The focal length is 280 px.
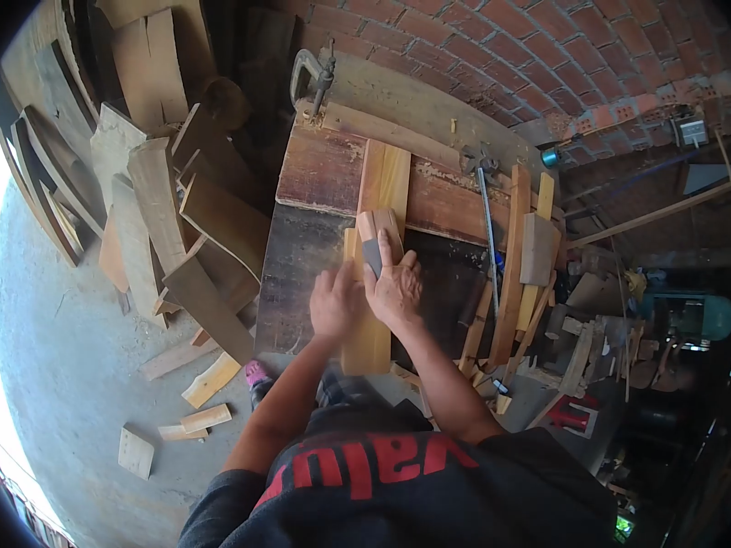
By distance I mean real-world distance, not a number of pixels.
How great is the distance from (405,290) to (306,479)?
0.321 meters

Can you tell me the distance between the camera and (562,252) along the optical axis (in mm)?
781

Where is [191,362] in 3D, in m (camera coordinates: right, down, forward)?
(-0.779, 0.393, 1.037)

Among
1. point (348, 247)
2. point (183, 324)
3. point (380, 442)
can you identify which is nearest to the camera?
point (380, 442)

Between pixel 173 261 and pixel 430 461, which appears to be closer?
pixel 430 461

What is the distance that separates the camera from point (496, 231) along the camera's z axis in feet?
2.127

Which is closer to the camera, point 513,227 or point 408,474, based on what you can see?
point 408,474

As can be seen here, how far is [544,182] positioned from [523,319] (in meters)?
0.420

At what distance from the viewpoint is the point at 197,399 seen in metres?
1.047

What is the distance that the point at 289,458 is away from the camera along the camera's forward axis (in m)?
0.217

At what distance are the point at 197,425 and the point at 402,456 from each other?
4.168ft

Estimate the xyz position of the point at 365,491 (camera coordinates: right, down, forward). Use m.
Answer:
(-0.002, 0.184, 0.185)

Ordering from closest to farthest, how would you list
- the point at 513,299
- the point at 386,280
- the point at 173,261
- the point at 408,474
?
1. the point at 408,474
2. the point at 386,280
3. the point at 513,299
4. the point at 173,261

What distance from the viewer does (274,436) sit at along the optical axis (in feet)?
0.912

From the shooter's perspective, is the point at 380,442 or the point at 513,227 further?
the point at 513,227

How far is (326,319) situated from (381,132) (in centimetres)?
38.9

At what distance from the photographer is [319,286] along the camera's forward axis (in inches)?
18.92

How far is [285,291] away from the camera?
1.615 ft

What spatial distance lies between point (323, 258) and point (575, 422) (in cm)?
244.2

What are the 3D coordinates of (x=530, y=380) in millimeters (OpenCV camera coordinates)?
(1233, 804, 1742)

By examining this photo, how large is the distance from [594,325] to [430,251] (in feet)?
4.543

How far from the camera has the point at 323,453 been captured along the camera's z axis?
21.8 centimetres

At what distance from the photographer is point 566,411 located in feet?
5.613
